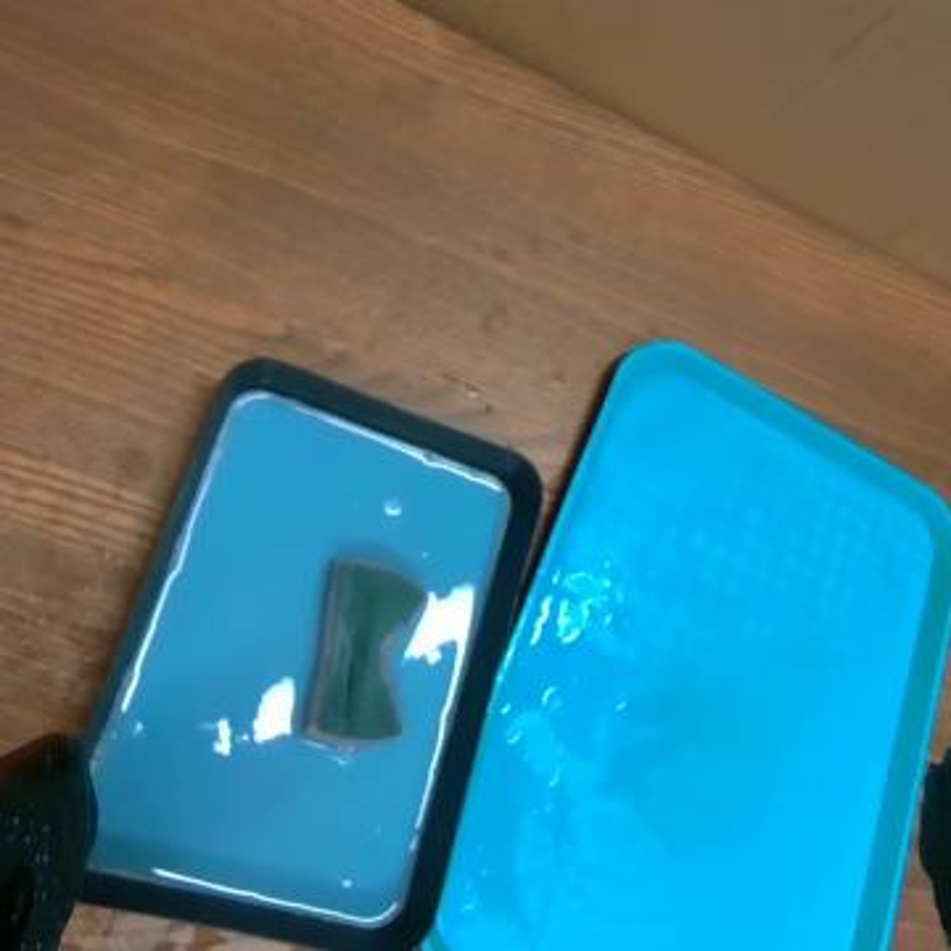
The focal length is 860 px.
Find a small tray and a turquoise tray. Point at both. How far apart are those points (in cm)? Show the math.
Small tray: pixel (276, 830), depth: about 43.7 cm
Turquoise tray: pixel (693, 801), depth: about 52.5 cm
Offset in the image plane: about 23.3 cm
Depth offset = 52.5 - 43.7 = 8.8 cm
Straight-line distance = sqrt(offset in the image plane^2 + depth offset^2) = sqrt(23.3^2 + 8.8^2) = 24.9 cm
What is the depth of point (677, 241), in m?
0.620
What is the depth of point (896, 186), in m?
0.628
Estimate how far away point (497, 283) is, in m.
0.560
